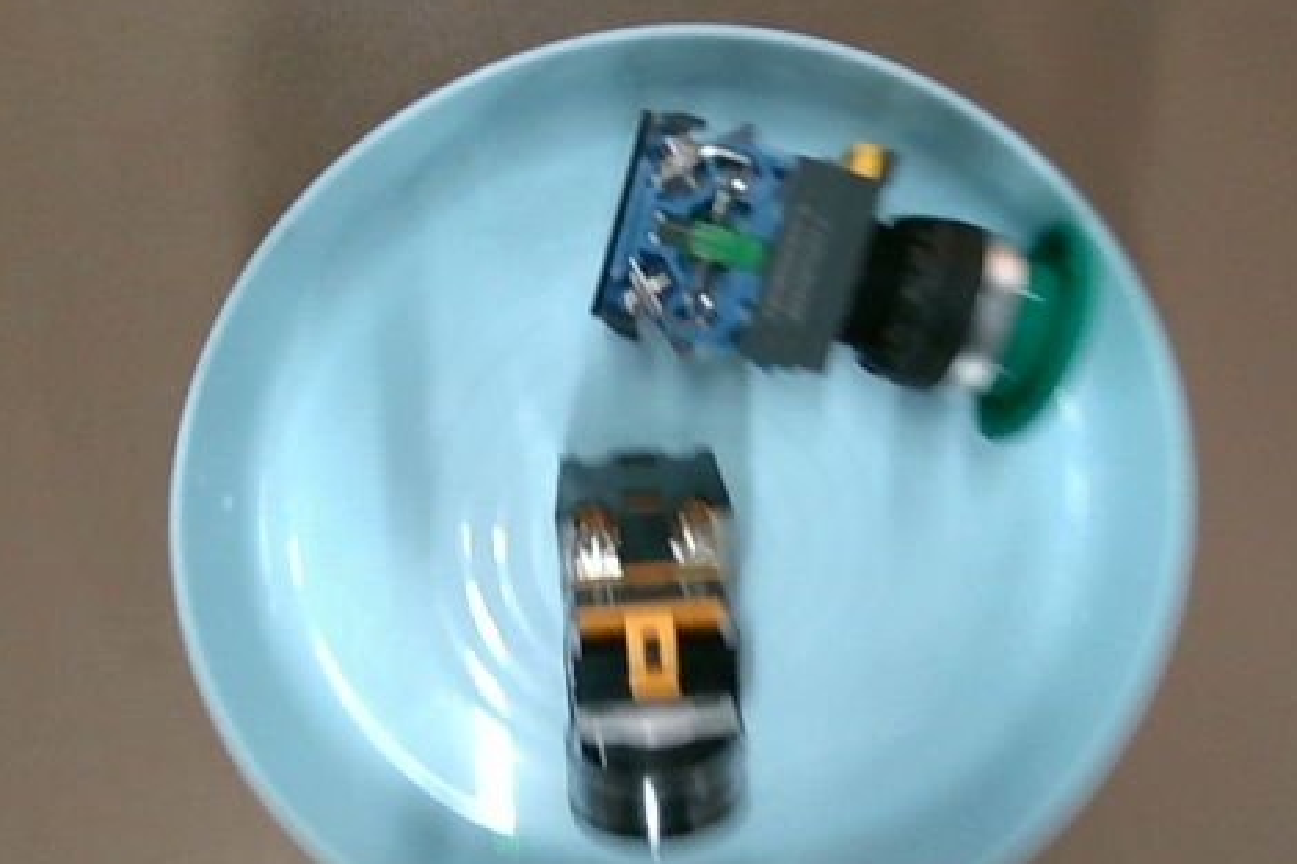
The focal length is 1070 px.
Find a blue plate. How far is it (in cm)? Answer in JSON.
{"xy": [961, 600], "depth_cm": 22.0}
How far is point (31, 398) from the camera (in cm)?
19.8
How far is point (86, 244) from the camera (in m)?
0.191
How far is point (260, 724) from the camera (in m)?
0.205
